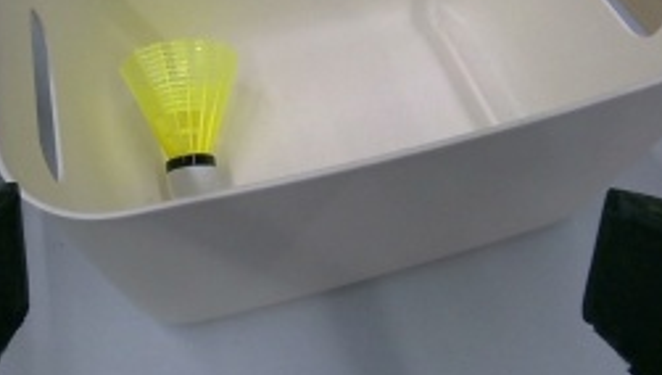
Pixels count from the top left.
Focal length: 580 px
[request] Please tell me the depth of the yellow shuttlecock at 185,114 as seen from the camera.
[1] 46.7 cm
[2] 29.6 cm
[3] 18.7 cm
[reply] 2
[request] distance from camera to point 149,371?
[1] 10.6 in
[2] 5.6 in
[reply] 1
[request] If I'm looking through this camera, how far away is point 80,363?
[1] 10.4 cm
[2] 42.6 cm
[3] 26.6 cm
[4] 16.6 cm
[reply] 3
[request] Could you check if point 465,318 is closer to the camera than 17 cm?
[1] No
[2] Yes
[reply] 1
